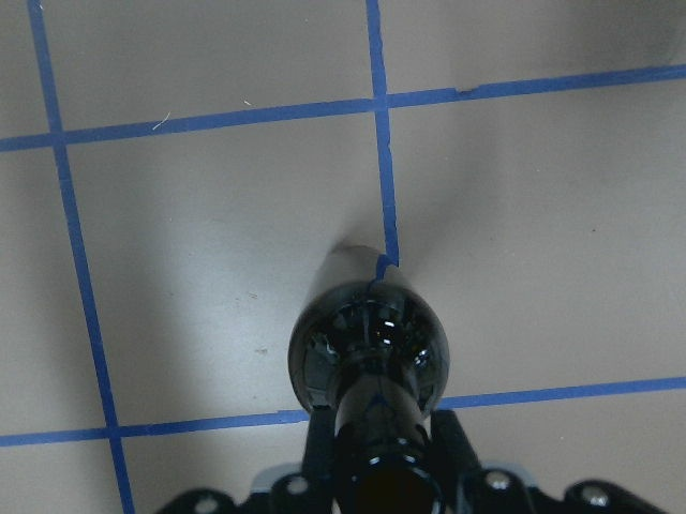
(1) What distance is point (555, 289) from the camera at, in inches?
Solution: 15.1 in from the camera.
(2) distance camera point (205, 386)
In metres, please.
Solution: Estimated at 0.401 m.
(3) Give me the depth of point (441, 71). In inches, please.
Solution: Its depth is about 14.0 in.
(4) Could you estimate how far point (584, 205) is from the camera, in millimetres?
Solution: Point (584, 205) sits about 370 mm away.
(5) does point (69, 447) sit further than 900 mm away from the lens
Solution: Nope
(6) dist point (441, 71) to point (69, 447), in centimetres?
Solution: Straight line: 42.4 cm.
